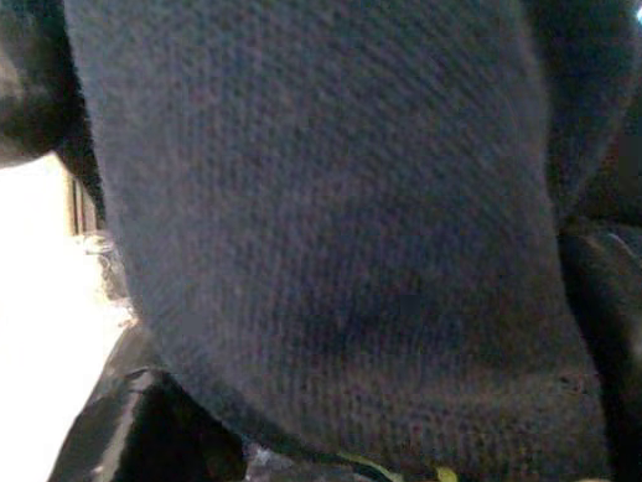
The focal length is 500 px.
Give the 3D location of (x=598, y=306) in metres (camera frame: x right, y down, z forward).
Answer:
(0.037, 0.009, 0.065)

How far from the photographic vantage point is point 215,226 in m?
0.053

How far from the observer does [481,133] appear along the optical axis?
0.174 feet

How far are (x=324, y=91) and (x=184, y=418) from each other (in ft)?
0.141

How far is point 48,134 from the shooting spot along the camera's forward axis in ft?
0.217

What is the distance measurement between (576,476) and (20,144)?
7.9 centimetres

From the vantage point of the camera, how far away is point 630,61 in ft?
0.218

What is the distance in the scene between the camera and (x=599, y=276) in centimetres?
6.7

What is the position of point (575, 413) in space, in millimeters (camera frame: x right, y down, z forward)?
(30, 20, 58)

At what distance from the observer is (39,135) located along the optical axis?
6.5cm

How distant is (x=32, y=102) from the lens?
0.063 m

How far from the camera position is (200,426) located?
0.064m

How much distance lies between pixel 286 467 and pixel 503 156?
0.045 metres

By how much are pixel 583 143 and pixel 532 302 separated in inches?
0.98

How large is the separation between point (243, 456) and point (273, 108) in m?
0.046

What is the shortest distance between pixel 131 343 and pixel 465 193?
4.8 cm

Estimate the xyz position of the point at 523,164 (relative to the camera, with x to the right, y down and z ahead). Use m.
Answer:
(0.023, -0.009, 0.055)

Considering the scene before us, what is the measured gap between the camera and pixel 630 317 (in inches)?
2.38
